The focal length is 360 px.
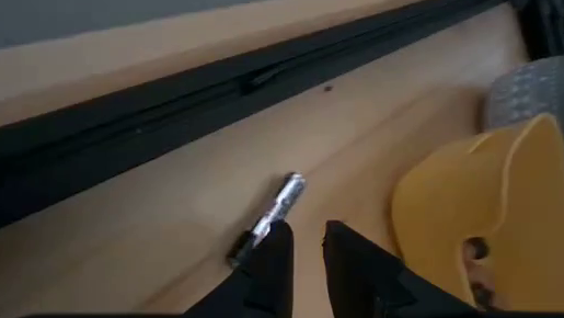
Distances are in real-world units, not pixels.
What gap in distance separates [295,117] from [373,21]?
0.238 ft

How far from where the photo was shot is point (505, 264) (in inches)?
9.43

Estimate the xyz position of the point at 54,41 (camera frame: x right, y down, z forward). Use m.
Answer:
(-0.065, -0.034, 0.100)

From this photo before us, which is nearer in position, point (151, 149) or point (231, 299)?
point (231, 299)

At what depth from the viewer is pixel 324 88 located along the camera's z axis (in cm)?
17.3

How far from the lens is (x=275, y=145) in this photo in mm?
148

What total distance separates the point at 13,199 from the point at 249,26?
0.342ft

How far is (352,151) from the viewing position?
7.05 inches

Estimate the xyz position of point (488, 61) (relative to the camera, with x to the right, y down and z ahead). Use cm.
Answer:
(17.7, -8.3, 31.2)

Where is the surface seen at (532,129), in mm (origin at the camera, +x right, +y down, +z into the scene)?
(137, -16, 198)

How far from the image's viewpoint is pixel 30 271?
8.8 cm

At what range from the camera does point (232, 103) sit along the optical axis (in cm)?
11.7

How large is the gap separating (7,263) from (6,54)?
2.16 inches

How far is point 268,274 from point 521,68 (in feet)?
0.902

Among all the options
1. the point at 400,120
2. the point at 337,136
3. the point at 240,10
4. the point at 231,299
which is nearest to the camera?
the point at 231,299

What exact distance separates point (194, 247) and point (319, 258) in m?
0.060

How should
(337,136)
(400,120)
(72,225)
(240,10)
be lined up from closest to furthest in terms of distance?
(72,225)
(240,10)
(337,136)
(400,120)

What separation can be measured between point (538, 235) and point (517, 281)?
0.036 m

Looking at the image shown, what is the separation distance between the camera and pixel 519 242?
0.761 feet

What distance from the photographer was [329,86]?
175mm

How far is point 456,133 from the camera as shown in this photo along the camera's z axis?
255 mm

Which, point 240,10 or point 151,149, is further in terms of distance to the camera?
point 240,10

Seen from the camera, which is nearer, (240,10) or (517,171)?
(240,10)
